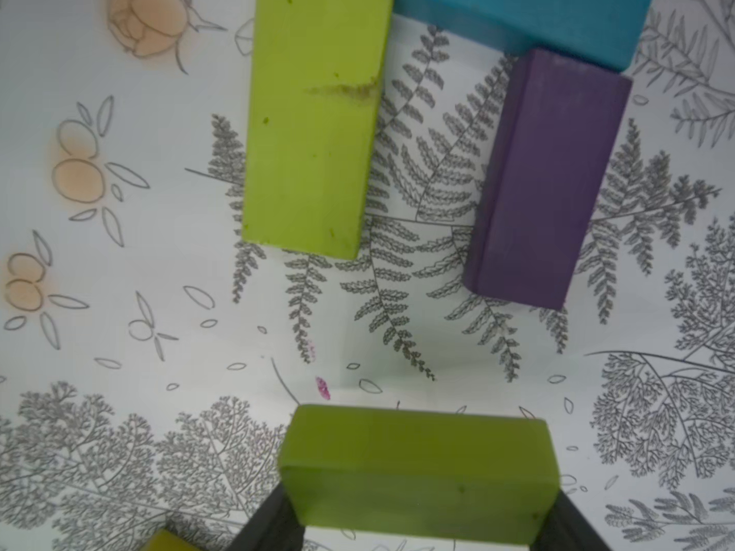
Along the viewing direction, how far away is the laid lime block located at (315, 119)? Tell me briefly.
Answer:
Roughly 0.087 metres from the viewpoint.
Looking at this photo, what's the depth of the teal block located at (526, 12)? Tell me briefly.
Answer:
0.081 metres or so.
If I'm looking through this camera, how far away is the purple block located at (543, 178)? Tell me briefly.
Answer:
Estimated at 0.088 metres.
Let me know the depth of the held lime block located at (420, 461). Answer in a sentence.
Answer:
Its depth is about 0.072 metres.
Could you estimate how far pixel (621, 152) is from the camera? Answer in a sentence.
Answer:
The depth is 0.100 metres.
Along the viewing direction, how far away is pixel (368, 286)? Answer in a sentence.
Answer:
It's 0.110 metres away.
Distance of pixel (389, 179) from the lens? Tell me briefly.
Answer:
Approximately 0.104 metres.
